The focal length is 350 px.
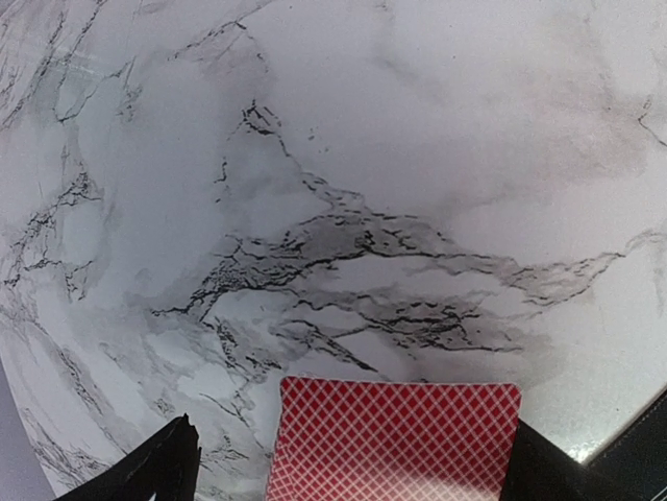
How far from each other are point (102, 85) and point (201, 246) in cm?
9.0

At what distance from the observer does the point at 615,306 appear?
0.266 feet

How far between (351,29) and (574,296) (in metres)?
0.100

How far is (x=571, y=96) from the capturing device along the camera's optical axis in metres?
0.077

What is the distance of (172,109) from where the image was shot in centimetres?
10.7

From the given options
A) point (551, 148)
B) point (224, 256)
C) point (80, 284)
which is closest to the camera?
point (551, 148)

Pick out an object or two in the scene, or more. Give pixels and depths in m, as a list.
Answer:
- red-backed cards (394,438): 0.086 m
- marble table (344,157): 0.095 m

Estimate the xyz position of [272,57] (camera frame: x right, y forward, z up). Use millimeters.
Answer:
(-21, 96, 62)

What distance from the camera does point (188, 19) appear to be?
101 mm

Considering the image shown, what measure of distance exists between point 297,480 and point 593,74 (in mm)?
150

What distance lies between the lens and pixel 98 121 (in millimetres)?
117

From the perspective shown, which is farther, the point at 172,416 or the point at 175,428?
the point at 172,416

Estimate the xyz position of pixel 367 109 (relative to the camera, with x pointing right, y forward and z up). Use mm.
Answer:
(8, 92, 41)

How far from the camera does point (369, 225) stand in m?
0.096

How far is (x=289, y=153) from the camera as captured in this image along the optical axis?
0.099 metres

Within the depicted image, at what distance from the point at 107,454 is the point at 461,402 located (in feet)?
0.628

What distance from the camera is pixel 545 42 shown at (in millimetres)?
76

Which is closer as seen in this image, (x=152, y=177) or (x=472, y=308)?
(x=472, y=308)
